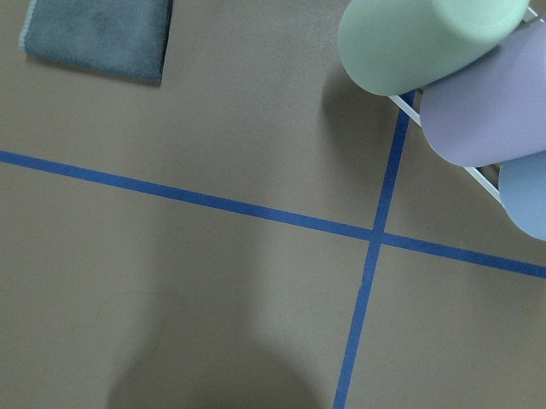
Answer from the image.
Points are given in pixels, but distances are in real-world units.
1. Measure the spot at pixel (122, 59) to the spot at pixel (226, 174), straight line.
about 0.133 m
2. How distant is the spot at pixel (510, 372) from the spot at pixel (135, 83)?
about 0.414 m
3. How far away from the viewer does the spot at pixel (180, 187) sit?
about 0.349 m
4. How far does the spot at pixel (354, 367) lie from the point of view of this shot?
about 0.345 m
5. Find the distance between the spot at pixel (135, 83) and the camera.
about 0.349 m
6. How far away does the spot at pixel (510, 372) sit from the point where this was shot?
about 0.340 m
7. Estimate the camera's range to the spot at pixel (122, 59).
about 0.340 m
